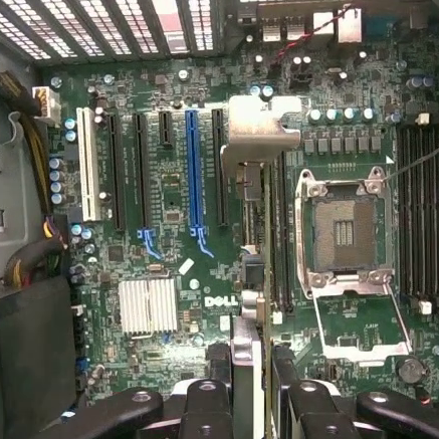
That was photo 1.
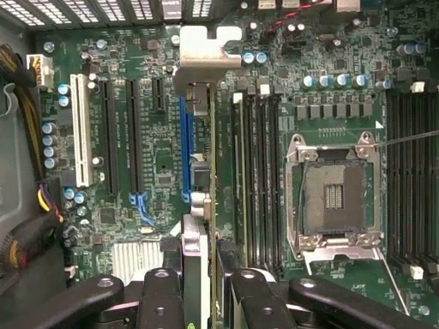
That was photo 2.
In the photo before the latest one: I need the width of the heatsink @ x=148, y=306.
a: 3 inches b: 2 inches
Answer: b
